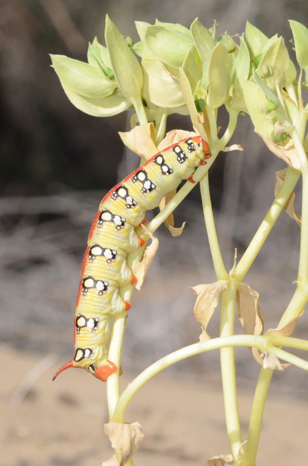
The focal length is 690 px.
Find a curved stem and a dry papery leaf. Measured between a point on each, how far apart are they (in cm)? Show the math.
Curved stem: at (266, 224), depth ~ 18.0 cm
Dry papery leaf: at (250, 315), depth ~ 18.0 cm
Offset in the image plane ~ 2.4 cm
Depth offset = 18.0 - 18.0 = 0.0 cm
Total distance = sqrt(offset in the image plane**2 + depth offset**2) = sqrt(2.4**2 + 0.0**2) = 2.4 cm
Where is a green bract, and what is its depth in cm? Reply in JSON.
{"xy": [123, 62], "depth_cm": 17.5}
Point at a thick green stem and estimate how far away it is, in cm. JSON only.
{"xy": [230, 370], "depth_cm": 17.9}
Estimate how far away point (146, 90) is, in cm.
18.7
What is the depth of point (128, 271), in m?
0.179
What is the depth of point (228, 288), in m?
0.180
